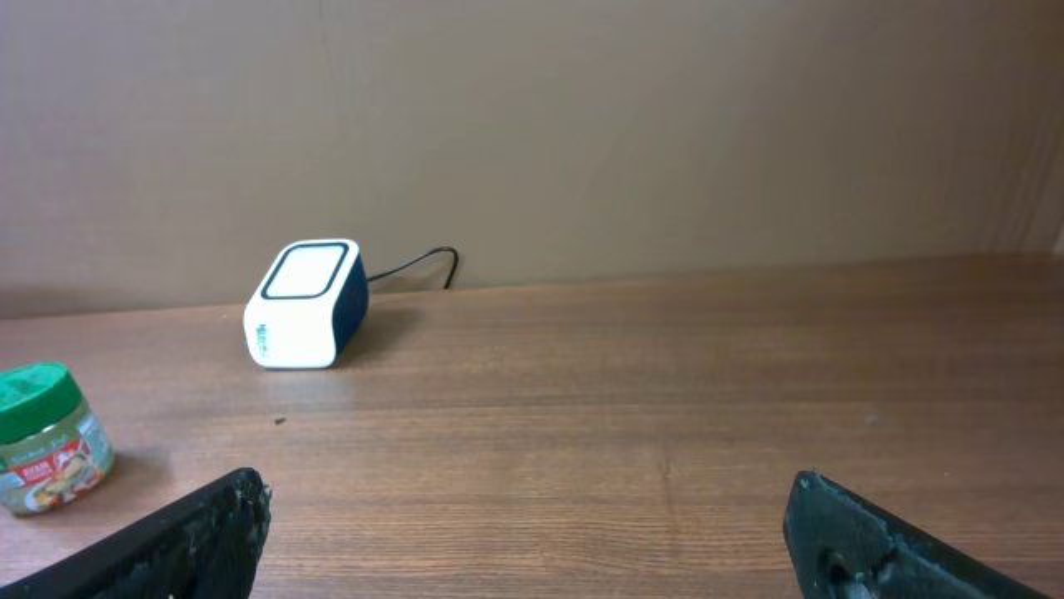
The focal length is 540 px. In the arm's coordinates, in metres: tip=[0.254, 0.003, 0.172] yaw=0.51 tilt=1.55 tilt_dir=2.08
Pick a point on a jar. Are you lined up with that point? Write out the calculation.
Jar: pixel (57, 456)
Where the gripper would land if lowered vertically: below the image
Gap right in the image ≈ -0.329 m
Gap up in the image ≈ 0.202 m
Image right, in the arm's axes = (cos(yaw), sin(yaw)) = (cos(0.51), sin(0.51)) = (0.873, 0.488)
Image up, in the arm's axes = (-sin(yaw), cos(yaw)) = (-0.488, 0.873)
Move = gap right * image right + gap up * image up = -0.329 * (0.873, 0.488) + 0.202 * (-0.488, 0.873) = (-0.386, 0.016) m
Target = tip + move = (0.254, 0.003) + (-0.386, 0.016) = (-0.132, 0.019) m
Distance to move = sqrt((-0.386)^2 + 0.016^2) = 0.386 m
Lined up (within 0.02 m)? 0.386 >= 0.02, so no
